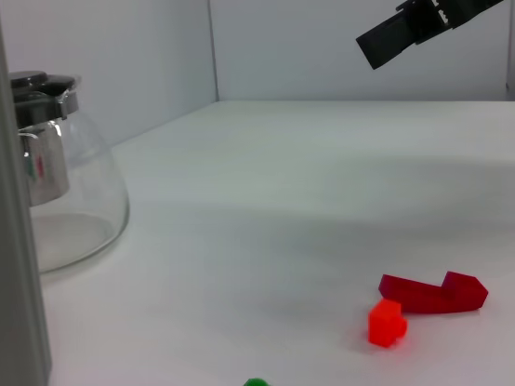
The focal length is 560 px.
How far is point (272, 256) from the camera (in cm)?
35.8
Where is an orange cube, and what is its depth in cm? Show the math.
Position in the image: (387, 322)
Edge pixels: (388, 299), (388, 347)
Apparent size = 347 - 299 = 48 px
True size ≈ 2.2 cm
Depth = focal length * true size / apparent size = 560 * 2.2 / 48 = 25.7 cm
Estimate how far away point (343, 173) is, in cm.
49.4
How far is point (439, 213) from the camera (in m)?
0.395
